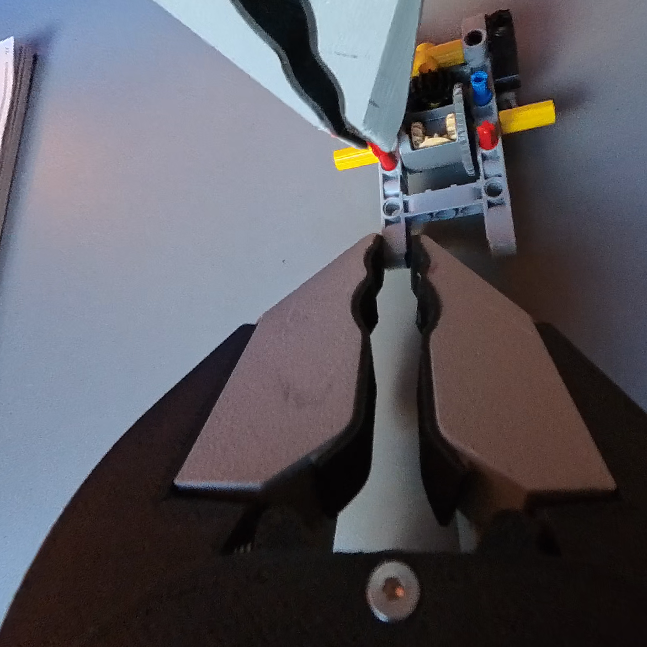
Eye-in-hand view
The surface at (530,282) appears at a camera distance of 0.133 m.
The surface at (631,75) sits 0.126 m from the camera.
The scene depth at the surface at (585,285) is 0.126 m.
Looking at the surface at (194,40) and the surface at (273,310), what sits nearer the lens is the surface at (273,310).
From the viewpoint of this photo, the surface at (195,308) is 0.183 m away.
Going straight from the surface at (194,40) to the surface at (424,312) covers 0.181 m.
The surface at (424,312) has a depth from the camera of 0.106 m.
The distance from the surface at (273,310) to the surface at (631,75) is 0.141 m.
